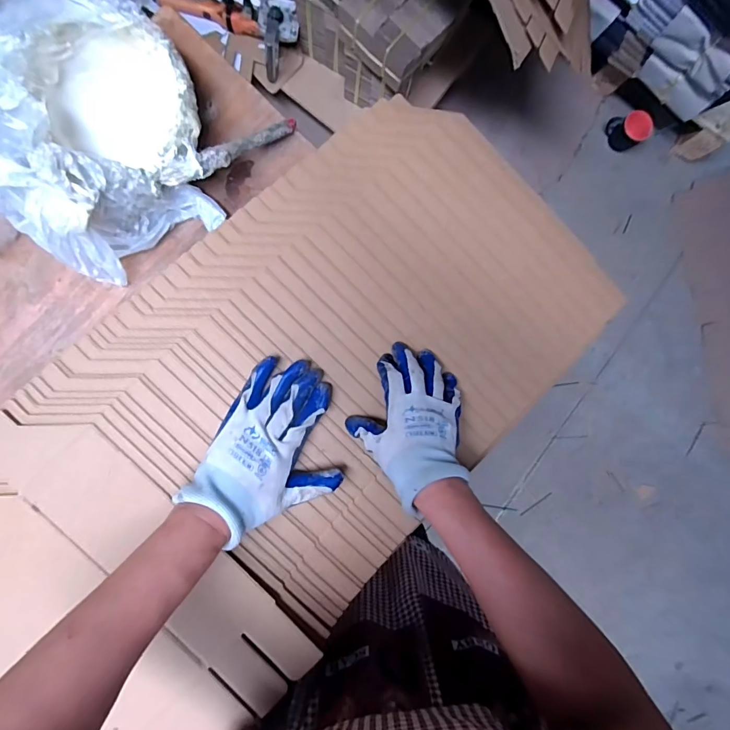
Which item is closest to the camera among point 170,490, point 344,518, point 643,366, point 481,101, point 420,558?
point 170,490

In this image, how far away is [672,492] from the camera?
1.494 metres

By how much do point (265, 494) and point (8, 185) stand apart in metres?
0.376

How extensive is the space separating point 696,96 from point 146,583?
5.169 ft

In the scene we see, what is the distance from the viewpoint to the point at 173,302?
46.1 centimetres

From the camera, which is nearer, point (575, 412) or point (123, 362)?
point (123, 362)

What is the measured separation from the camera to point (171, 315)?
18.04 inches

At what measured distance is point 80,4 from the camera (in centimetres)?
39.2

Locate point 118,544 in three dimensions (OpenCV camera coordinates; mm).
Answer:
(-251, 183, 415)

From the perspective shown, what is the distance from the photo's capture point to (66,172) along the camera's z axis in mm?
375

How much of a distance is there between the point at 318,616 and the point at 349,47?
3.659 feet

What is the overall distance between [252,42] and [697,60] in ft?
3.690

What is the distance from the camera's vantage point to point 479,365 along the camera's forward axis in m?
0.510

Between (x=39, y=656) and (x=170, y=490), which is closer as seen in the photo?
(x=39, y=656)

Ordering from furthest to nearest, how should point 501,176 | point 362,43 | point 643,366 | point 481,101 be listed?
point 643,366, point 481,101, point 362,43, point 501,176

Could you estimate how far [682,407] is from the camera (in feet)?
4.629

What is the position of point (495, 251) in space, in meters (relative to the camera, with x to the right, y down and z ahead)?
(0.163, -0.143, 0.510)

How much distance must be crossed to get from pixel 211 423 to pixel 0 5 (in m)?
0.418

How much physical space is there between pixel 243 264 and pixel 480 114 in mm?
1114

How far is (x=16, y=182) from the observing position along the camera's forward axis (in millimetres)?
376

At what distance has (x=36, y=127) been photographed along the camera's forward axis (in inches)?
15.44

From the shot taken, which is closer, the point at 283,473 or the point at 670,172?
the point at 283,473

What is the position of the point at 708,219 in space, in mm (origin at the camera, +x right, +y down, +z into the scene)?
(1259, -532, 1489)
